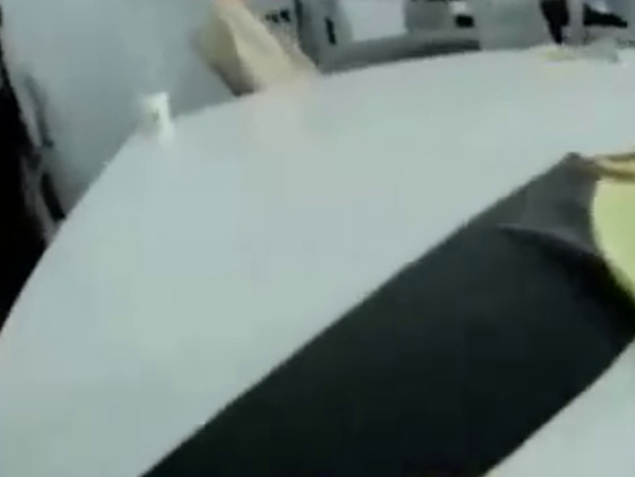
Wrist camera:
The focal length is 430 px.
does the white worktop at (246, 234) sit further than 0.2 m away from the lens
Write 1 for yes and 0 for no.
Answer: 1
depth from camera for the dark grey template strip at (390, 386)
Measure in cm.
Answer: about 19.3 cm
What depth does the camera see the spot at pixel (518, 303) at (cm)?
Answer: about 21.8 cm
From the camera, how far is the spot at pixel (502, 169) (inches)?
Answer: about 14.5 in
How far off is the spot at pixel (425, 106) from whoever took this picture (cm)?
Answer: about 58.8 cm
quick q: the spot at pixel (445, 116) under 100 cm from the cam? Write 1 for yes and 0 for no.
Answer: 1
